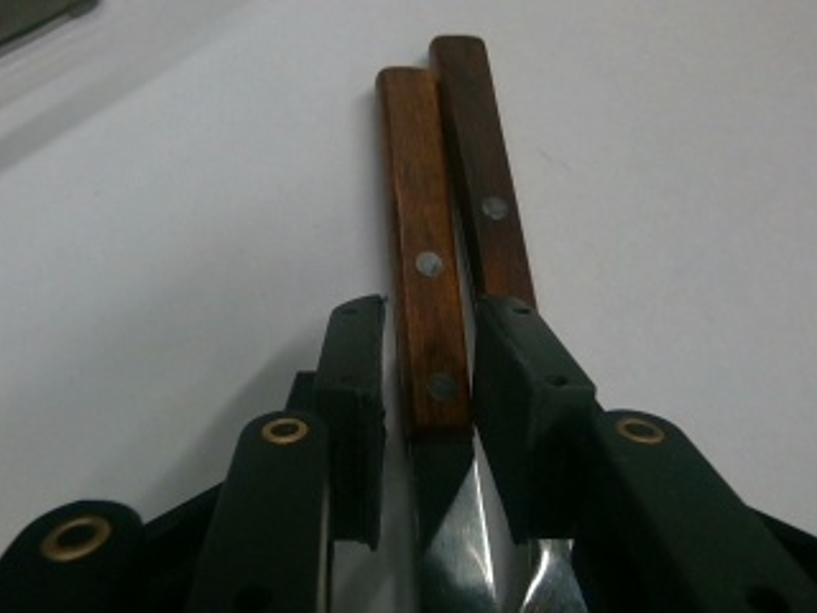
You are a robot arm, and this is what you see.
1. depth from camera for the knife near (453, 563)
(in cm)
8.3
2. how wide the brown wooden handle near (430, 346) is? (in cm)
1.1
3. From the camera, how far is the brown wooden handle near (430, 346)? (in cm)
9.6
